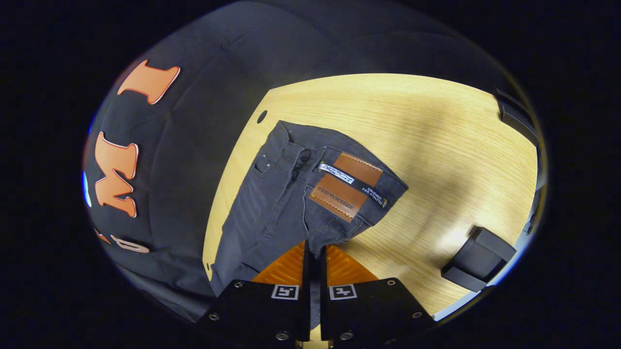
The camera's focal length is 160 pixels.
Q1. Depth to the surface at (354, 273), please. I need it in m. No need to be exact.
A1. 0.08

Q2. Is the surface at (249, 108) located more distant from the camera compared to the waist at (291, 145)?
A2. Yes

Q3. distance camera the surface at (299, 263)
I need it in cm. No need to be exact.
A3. 10

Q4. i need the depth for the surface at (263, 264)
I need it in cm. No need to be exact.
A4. 19

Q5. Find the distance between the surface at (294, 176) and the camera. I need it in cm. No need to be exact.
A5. 20

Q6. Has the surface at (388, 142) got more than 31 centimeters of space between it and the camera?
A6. No

